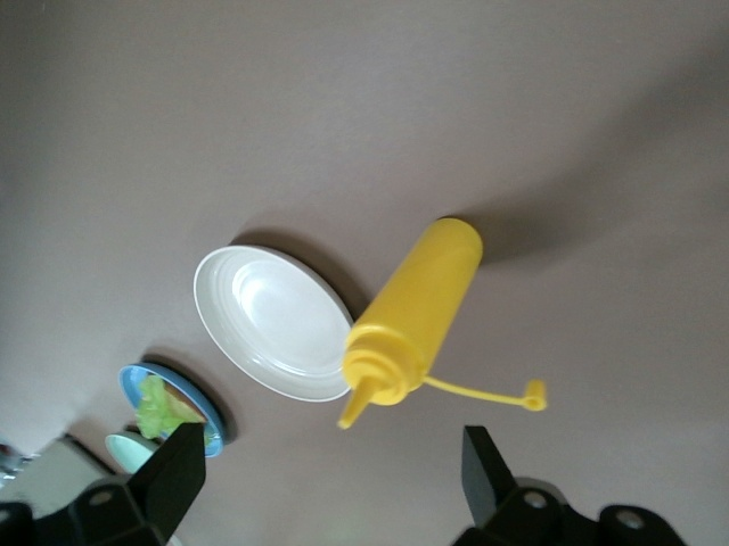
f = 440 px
camera range to the point at (423, 520) - 58 cm
the point at (474, 77) distance from viewpoint - 27 cm
farther target (the point at (308, 239), the point at (584, 36)) - the point at (308, 239)
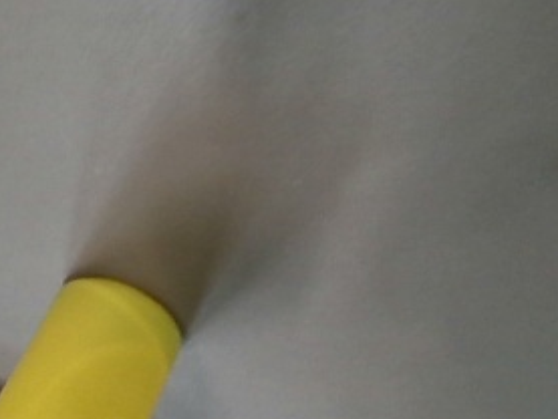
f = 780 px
camera range to the point at (379, 379) - 25 cm
the point at (323, 111) distance from viewpoint - 18 cm
